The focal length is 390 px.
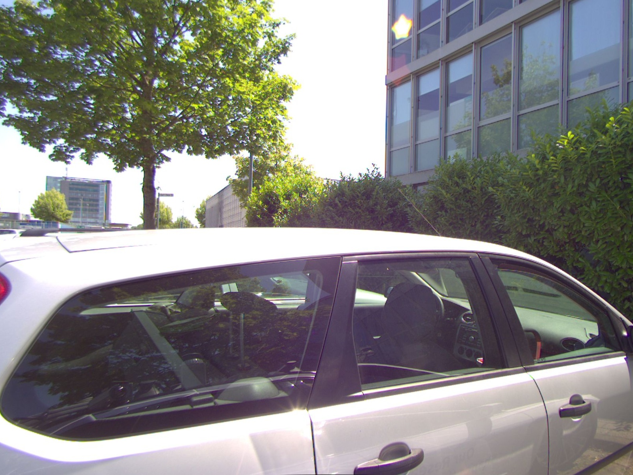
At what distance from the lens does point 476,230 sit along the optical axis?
6.99 metres

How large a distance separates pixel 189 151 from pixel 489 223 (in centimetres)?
934

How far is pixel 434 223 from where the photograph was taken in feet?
24.8

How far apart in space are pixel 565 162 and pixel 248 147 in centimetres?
683

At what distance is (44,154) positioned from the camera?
9.80m

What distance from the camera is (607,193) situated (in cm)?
461

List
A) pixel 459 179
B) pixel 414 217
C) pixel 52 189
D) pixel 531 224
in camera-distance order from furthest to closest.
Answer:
pixel 52 189
pixel 414 217
pixel 459 179
pixel 531 224

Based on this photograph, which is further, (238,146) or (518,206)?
(238,146)

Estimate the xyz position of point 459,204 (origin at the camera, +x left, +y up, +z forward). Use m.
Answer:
(-2.62, 0.58, 7.02)

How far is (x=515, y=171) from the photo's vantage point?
18.1 ft

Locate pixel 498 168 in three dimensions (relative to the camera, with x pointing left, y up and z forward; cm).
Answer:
(-307, 112, 646)

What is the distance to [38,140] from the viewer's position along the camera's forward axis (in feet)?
30.4

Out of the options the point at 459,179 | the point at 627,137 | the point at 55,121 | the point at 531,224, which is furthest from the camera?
the point at 55,121

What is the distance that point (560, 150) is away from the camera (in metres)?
4.89

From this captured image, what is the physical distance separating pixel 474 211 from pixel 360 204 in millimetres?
2700

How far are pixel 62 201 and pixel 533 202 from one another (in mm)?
88063

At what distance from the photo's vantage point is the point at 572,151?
4.81 m

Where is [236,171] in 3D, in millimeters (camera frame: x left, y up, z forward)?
(4187, 3362, 20736)

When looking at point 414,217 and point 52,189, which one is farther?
point 52,189

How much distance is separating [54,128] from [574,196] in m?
10.3

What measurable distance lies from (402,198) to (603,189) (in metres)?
4.87

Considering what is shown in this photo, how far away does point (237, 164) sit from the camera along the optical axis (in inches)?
766
